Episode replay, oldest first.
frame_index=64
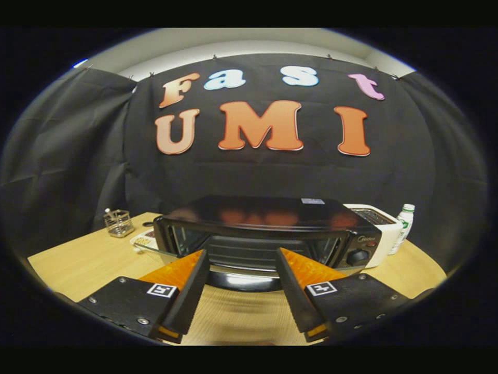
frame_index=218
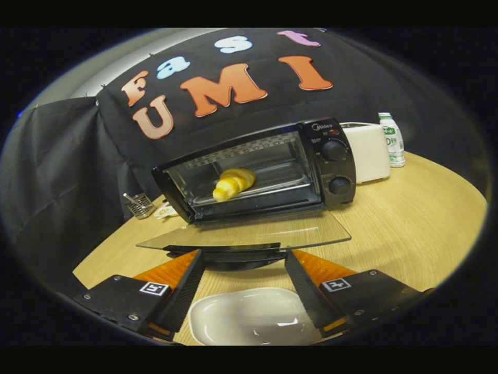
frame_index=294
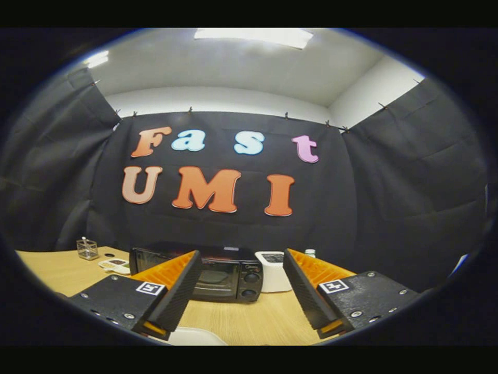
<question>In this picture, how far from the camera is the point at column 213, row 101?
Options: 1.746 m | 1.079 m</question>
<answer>1.746 m</answer>
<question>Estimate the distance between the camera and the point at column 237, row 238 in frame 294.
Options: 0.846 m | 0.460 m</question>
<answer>0.846 m</answer>
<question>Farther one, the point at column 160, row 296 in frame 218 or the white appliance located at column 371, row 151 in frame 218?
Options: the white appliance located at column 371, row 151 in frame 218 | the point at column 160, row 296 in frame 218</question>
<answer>the white appliance located at column 371, row 151 in frame 218</answer>
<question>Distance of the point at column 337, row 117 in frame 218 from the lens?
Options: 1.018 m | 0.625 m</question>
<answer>0.625 m</answer>
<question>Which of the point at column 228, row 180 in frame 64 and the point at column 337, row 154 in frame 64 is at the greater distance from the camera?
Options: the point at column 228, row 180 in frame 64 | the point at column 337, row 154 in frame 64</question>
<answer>the point at column 228, row 180 in frame 64</answer>
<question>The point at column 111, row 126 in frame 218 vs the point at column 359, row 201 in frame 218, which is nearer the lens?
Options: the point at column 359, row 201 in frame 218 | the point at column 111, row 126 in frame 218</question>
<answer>the point at column 359, row 201 in frame 218</answer>
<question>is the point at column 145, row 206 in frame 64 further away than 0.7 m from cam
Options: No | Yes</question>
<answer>Yes</answer>
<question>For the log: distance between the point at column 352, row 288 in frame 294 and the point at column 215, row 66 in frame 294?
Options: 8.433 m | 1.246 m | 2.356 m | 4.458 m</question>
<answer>2.356 m</answer>
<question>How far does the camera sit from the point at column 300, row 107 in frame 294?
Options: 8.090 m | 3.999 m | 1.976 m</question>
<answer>1.976 m</answer>
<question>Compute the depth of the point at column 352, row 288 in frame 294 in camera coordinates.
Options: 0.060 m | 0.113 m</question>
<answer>0.060 m</answer>
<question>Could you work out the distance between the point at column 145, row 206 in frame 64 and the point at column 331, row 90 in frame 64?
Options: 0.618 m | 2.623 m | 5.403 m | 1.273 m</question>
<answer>1.273 m</answer>
